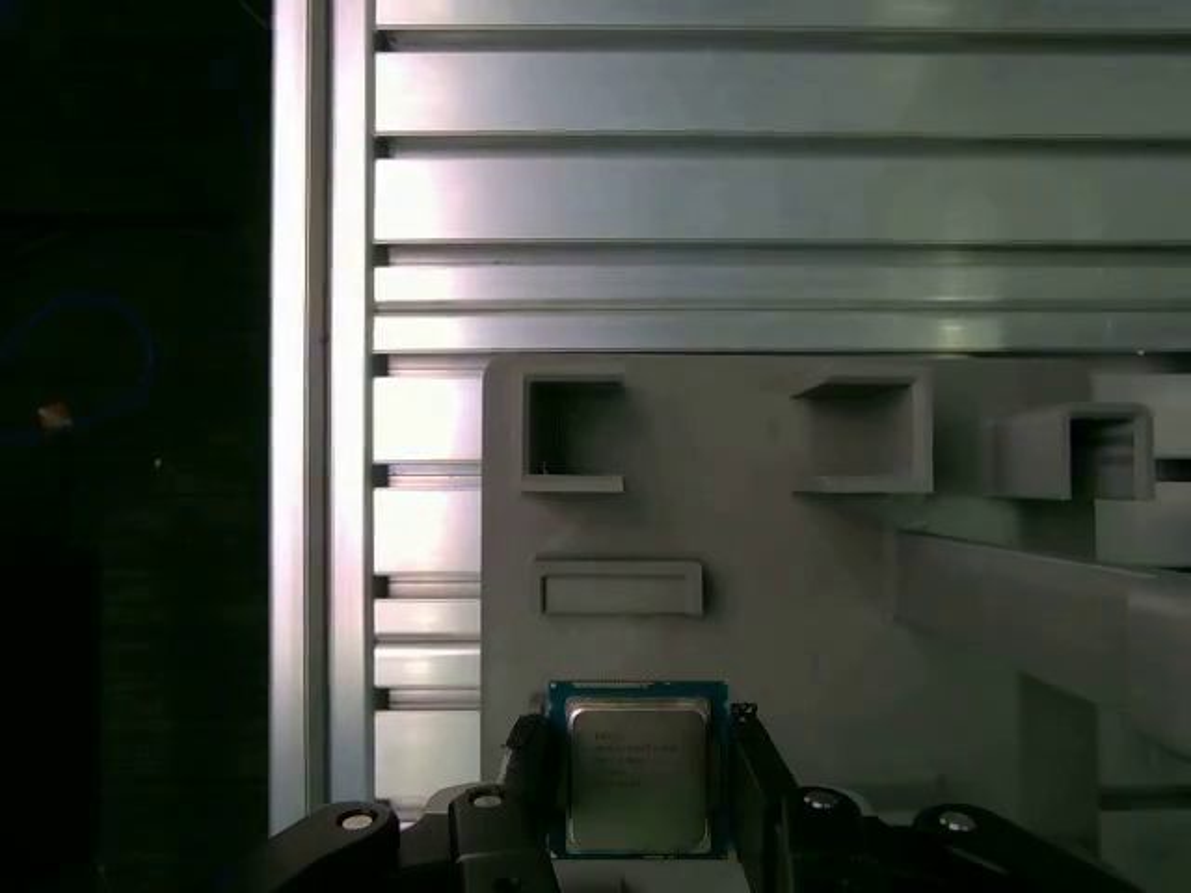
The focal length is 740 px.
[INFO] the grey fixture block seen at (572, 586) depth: 10 inches
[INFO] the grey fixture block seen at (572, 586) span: 2 inches
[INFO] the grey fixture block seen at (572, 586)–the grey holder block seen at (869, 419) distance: 5 inches
